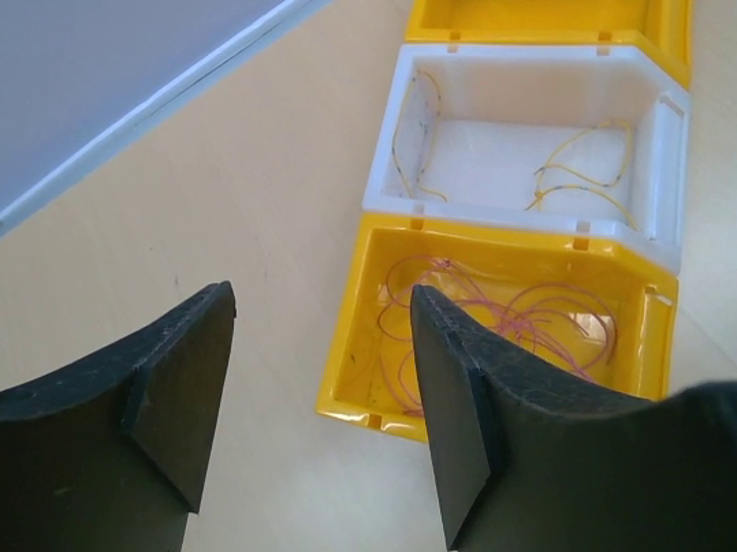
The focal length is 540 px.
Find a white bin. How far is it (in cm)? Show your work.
Position in the image: (521, 62)
Endpoints: (387, 105), (686, 166)
Span in the image = sqrt((686 - 387)^2 + (166 - 105)^2) = 305 px
True span: about 18.4 cm
Distance from the camera = focal length * true span / span in the image = 540 * 18.4 / 305 = 32.6 cm
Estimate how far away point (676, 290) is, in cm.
29.6
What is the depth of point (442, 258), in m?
0.331
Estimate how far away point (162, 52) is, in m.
0.492
